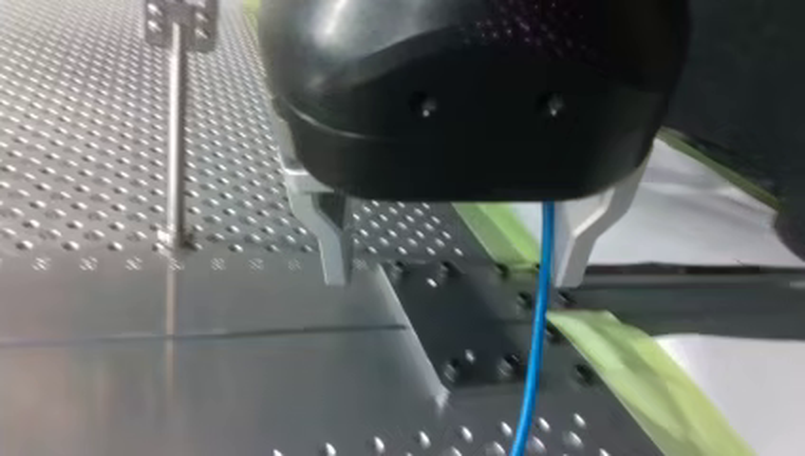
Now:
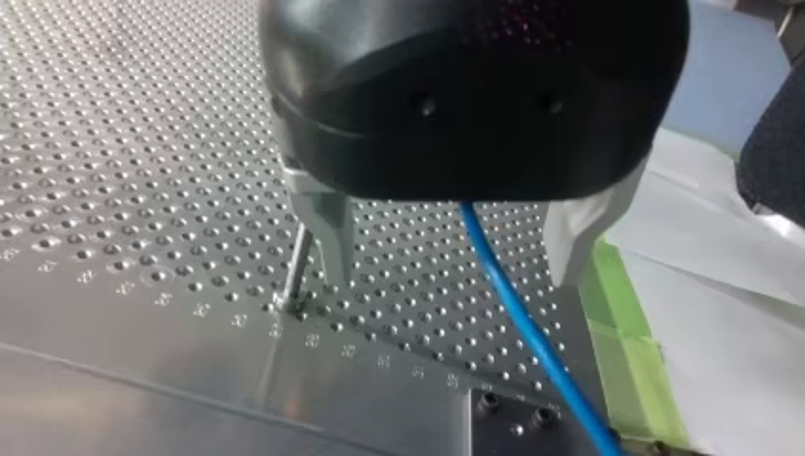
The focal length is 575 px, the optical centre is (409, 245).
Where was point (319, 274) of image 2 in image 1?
[195, 210]
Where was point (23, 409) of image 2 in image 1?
out of view
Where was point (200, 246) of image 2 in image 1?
[55, 210]
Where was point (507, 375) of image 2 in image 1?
[403, 249]
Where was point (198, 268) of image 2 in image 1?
[65, 230]
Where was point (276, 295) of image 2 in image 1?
[162, 234]
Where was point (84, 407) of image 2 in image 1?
[6, 372]
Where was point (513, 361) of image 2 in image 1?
[404, 239]
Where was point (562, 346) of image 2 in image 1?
[437, 219]
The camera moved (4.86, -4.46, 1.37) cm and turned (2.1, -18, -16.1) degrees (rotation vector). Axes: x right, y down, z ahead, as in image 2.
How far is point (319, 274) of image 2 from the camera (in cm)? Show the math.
In image 1: (195, 210)
Lens distortion: small
With the camera's turn undone = (195, 210) rotated by (-2.1, 18, 16.1) degrees = (397, 202)
Parallax in x = 397 - 319 = 78 px
Pixels from centre = 397 - 409 = -12 px
Depth = (focal length · move right - pixels from centre · move ahead) / parallax = (575 · 4.86 - (-12) · 1.37) / 78 = (2794.5 - (-16.44)) / 78 = 2810.94 / 78 = 36.0 cm
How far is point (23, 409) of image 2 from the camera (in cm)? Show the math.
In image 1: out of view, so can't triangulate
Depth ≈ 23.3 cm
